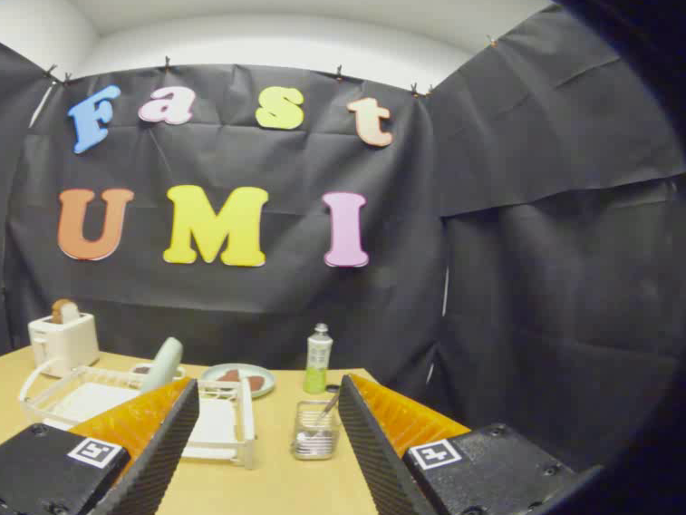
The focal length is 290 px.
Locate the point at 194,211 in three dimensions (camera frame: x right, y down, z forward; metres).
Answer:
(-0.450, -0.168, 0.807)

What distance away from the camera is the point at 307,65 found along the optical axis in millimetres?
941

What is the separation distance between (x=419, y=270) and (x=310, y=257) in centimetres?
40.9

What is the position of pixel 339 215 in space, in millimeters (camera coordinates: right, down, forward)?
(-9, -157, 950)

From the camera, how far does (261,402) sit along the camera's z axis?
0.566 metres

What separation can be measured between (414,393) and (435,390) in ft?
0.297

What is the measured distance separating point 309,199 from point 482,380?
0.917m

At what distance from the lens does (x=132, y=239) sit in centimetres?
74.1

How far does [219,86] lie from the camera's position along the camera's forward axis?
81.9 cm

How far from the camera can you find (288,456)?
351mm

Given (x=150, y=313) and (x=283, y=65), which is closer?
(x=150, y=313)

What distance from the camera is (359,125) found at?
0.982m

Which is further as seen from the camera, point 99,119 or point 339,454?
point 99,119

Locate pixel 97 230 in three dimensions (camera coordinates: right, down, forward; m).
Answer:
(-0.780, -0.111, 0.695)

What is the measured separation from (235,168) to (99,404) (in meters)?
0.853

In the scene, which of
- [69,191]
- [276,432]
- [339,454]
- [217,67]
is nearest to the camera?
[339,454]

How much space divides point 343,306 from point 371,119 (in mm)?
794

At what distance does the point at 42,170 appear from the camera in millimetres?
588

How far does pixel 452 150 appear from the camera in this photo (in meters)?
1.010

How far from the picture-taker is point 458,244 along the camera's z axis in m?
1.051

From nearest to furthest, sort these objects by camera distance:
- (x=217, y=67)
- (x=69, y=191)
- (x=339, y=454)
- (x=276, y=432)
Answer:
(x=339, y=454)
(x=276, y=432)
(x=69, y=191)
(x=217, y=67)

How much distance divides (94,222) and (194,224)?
14.34 inches

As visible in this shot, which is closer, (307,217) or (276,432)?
(276,432)
